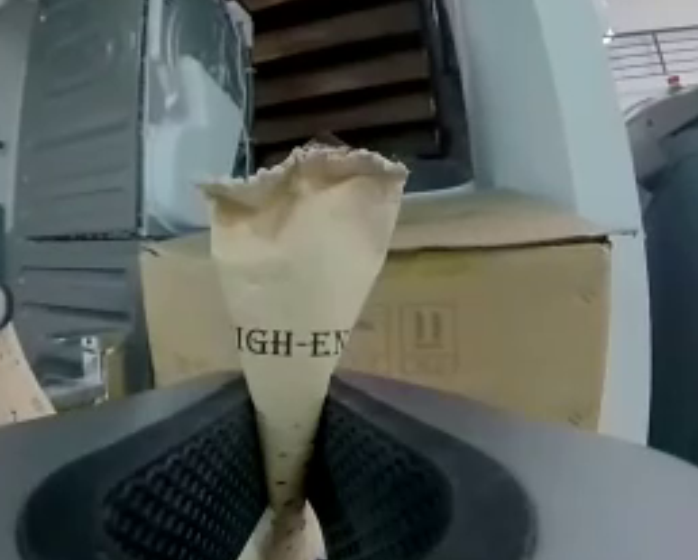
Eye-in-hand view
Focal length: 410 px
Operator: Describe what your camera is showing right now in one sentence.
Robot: Two dark, textured gripper fingers pinch a cream-coloured, cone-shaped piece of material with dark lettering, with a cardboard box, grey panels and a dark slatted opening behind it.
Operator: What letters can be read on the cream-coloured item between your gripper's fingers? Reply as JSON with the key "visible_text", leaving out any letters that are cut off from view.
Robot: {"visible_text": "IGH-EN"}
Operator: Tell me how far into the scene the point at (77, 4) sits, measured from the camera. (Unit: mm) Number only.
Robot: 769
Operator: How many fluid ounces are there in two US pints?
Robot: 32 US fluid ounces
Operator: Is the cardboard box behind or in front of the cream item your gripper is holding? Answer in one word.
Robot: Behind
